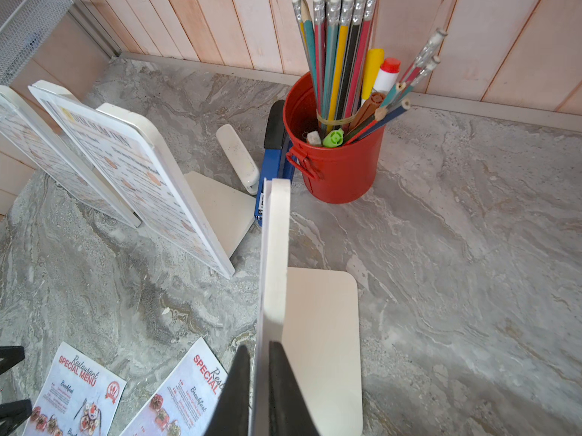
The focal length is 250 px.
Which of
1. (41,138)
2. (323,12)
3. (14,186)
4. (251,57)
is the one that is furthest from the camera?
(14,186)

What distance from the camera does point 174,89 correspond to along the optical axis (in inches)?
18.72

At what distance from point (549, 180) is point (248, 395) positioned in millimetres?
360

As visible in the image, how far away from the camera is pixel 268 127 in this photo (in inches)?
12.69

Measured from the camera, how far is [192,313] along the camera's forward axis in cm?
32.2

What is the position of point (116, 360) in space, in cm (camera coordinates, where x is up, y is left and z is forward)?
(-18.5, 24.3, 32.3)

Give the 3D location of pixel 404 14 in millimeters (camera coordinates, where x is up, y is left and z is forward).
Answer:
(218, -127, 303)

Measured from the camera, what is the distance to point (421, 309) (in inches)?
10.74

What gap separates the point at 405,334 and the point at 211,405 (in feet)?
0.745

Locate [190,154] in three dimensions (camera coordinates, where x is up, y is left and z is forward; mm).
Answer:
(101, 174, 411)

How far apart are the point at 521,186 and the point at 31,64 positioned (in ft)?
2.812

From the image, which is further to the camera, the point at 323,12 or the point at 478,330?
the point at 478,330

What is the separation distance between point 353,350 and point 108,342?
0.335 m

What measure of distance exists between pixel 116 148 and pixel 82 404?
0.349 m

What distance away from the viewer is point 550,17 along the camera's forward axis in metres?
0.263

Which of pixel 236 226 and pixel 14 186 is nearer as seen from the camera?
pixel 236 226

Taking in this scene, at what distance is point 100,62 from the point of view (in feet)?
1.882

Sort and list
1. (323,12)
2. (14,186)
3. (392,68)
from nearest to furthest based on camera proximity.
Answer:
(323,12) < (392,68) < (14,186)

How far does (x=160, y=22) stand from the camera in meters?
0.463

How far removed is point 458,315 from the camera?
0.266 metres

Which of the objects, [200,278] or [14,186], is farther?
[14,186]

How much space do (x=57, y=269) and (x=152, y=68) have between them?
0.424 m

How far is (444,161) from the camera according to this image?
1.042 feet
